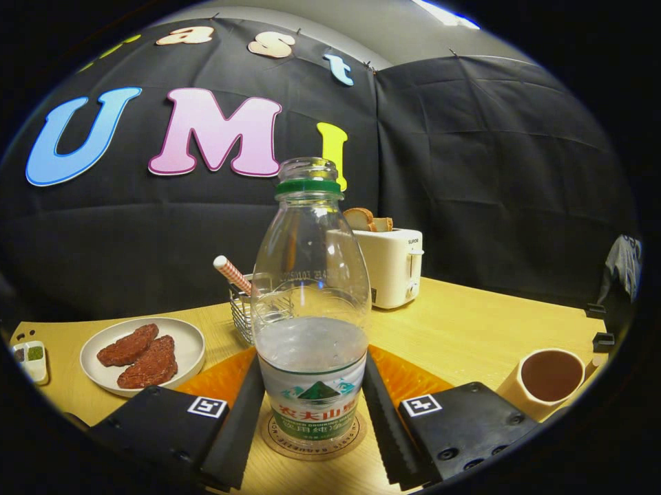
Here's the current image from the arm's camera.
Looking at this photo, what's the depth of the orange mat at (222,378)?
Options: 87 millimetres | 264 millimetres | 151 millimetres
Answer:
87 millimetres
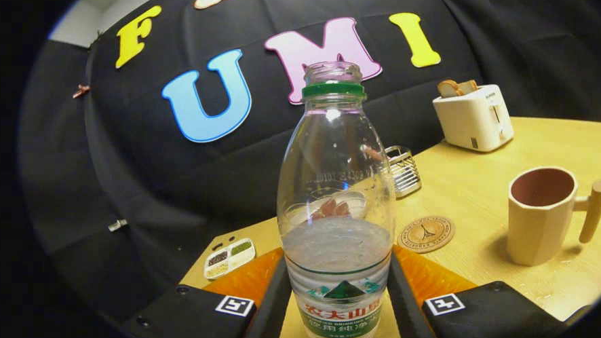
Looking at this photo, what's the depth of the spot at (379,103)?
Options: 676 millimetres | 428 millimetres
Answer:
676 millimetres
